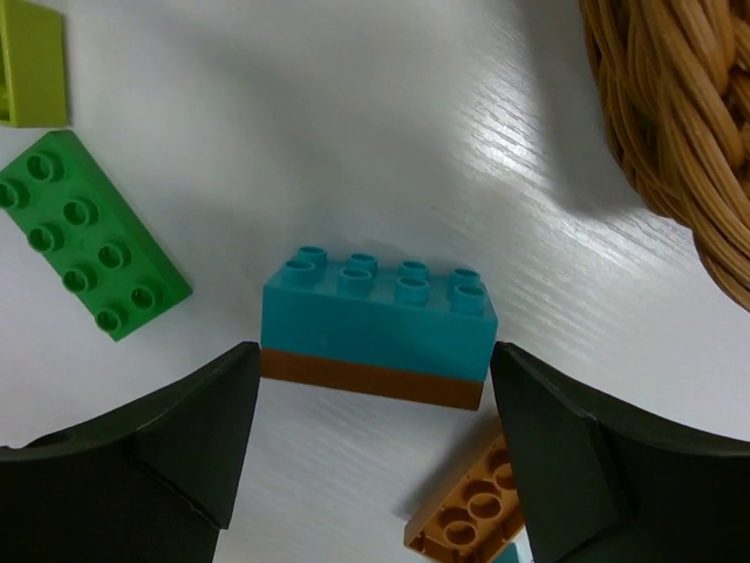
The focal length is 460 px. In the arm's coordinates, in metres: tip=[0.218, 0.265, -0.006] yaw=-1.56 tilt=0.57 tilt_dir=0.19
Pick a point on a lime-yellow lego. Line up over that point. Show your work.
Lime-yellow lego: pixel (32, 79)
Where the gripper would land: (374, 354)
Gap right in the picture ≈ -0.093 m
Gap up in the picture ≈ 0.082 m
Picture right, in the arm's axes = (cos(yaw), sin(yaw)) = (cos(-1.56), sin(-1.56)) = (0.011, -1.000)
Picture up, in the arm's axes = (-sin(yaw), cos(yaw)) = (1.000, 0.011)
Move = gap right × picture right + gap up × picture up = -0.093 × (0.011, -1.000) + 0.082 × (1.000, 0.011) = (0.081, 0.094) m
New position = tip + move = (0.218, 0.265) + (0.081, 0.094) = (0.299, 0.359) m
Length of the move = √(0.081² + 0.094²) = 0.124 m
Already lined up (within 0.02 m)? 0.124 ≥ 0.02, so no
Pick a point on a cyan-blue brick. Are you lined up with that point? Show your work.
Cyan-blue brick: pixel (358, 311)
Where the gripper would land: (374, 354)
Gap right in the picture ≈ -0.002 m
Gap up in the picture ≈ 0.022 m
Picture right, in the arm's axes = (cos(yaw), sin(yaw)) = (cos(-1.56), sin(-1.56)) = (0.011, -1.000)
Picture up, in the arm's axes = (-sin(yaw), cos(yaw)) = (1.000, 0.011)
Move = gap right × picture right + gap up × picture up = -0.002 × (0.011, -1.000) + 0.022 × (1.000, 0.011) = (0.022, 0.002) m
New position = tip + move = (0.218, 0.265) + (0.022, 0.002) = (0.240, 0.267) m
Length of the move = √(0.022² + 0.002²) = 0.022 m
Lined up (within 0.02 m)? 0.022 ≥ 0.02, so no
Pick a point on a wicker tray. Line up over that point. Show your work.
Wicker tray: pixel (670, 59)
Where the gripper would land: (374, 354)
Gap right in the picture ≈ 0.054 m
Gap up in the picture ≈ 0.077 m
Picture right, in the arm's axes = (cos(yaw), sin(yaw)) = (cos(-1.56), sin(-1.56)) = (0.011, -1.000)
Picture up, in the arm's axes = (-sin(yaw), cos(yaw)) = (1.000, 0.011)
Move = gap right × picture right + gap up × picture up = 0.054 × (0.011, -1.000) + 0.077 × (1.000, 0.011) = (0.078, -0.053) m
New position = tip + move = (0.218, 0.265) + (0.078, -0.053) = (0.296, 0.212) m
Length of the move = √(0.078² + (-0.053)²) = 0.094 m
Already lined up (within 0.02 m)? 0.094 ≥ 0.02, so no
